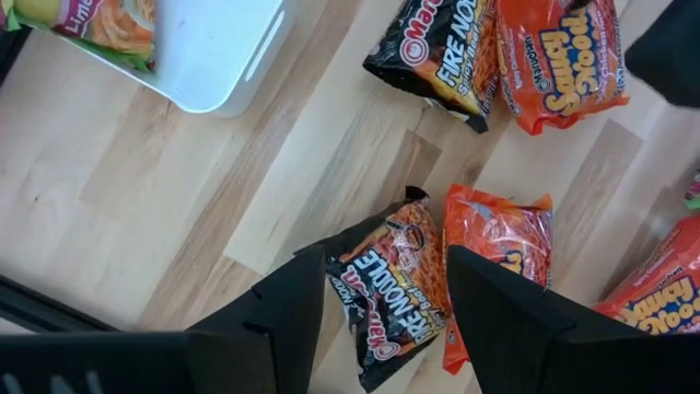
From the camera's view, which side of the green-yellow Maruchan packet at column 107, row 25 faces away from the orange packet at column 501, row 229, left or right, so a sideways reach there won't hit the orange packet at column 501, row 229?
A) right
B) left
B) left
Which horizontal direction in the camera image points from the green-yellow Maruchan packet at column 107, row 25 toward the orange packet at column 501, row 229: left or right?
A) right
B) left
A) right
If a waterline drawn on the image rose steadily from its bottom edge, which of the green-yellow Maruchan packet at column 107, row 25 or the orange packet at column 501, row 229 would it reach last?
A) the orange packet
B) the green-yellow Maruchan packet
B) the green-yellow Maruchan packet
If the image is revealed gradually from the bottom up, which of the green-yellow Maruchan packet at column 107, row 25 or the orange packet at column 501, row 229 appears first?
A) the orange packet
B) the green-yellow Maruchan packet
A) the orange packet
